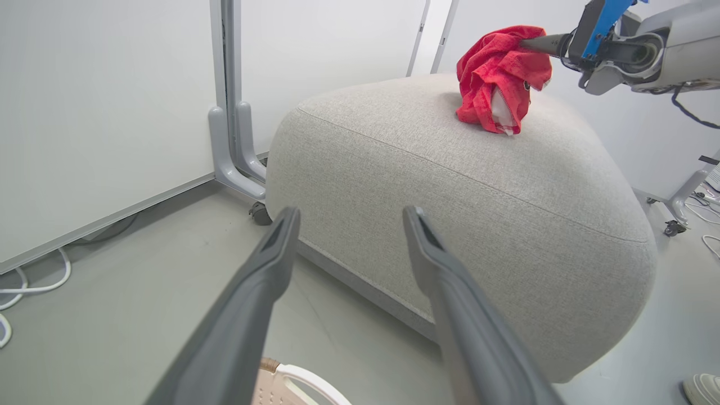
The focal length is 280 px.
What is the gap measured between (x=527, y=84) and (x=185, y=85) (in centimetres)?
60.5

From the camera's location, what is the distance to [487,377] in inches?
1.87

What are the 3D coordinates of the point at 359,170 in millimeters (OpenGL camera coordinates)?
(-1, 31, -378)

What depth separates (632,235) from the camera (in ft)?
0.93

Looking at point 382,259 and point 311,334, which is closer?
point 382,259

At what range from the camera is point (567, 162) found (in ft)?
1.17

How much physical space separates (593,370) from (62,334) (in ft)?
2.98

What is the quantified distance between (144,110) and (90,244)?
30.4cm

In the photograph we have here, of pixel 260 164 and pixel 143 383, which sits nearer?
pixel 143 383

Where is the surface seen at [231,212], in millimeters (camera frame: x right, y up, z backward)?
(-326, -50, -694)

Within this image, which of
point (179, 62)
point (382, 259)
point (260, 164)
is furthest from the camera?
point (260, 164)

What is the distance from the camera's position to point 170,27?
1.548 ft

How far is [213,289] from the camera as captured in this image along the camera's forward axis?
1.681ft

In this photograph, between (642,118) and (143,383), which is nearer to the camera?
(143,383)

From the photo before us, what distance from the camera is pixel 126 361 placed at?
389 mm

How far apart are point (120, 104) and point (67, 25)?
0.13 m

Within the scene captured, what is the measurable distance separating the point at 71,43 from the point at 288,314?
0.54 m

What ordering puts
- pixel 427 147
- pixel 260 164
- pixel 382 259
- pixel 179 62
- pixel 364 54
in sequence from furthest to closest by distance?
pixel 364 54 → pixel 260 164 → pixel 179 62 → pixel 382 259 → pixel 427 147

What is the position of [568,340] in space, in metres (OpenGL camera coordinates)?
(0.239, -0.169, -0.305)

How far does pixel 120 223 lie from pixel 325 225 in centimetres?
49.9

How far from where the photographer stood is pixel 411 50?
4.633 feet

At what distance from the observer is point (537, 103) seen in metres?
0.62

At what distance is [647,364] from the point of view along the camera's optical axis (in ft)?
1.71
